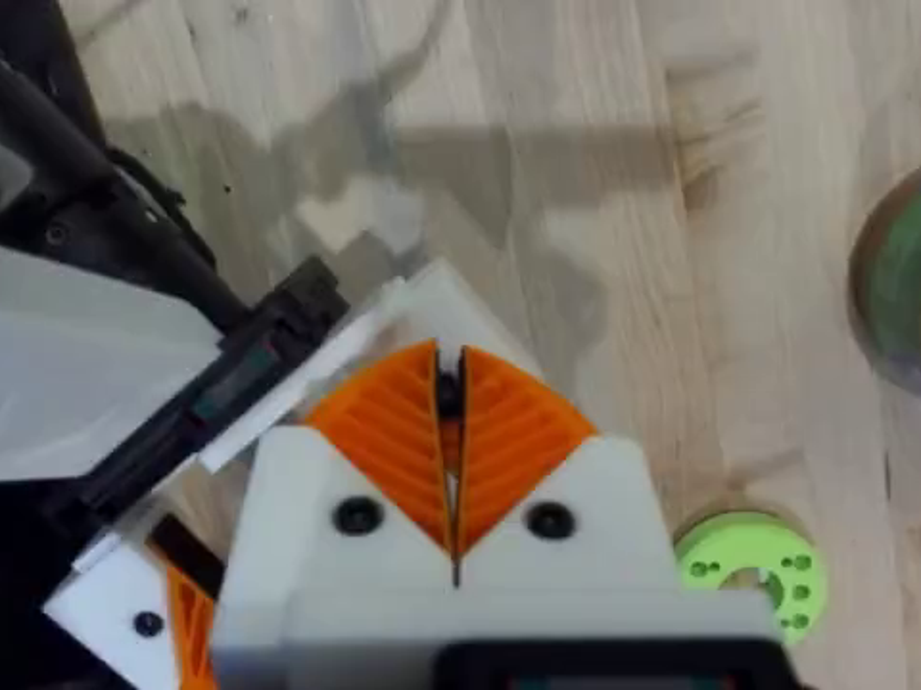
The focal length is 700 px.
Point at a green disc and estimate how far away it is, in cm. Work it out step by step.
Position in the image: (741, 543)
Opposite edges: (692, 529), (824, 604)
Size in pixels = √((824 - 692)² + (604 - 529)²) = 152 px
Actual size ≈ 8.6 cm
Depth = focal length × actual size / size in pixels = 700 × 8.6 / 152 = 39.6 cm
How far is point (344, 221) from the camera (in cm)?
37.5
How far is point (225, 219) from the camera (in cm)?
37.6
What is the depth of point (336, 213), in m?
0.37
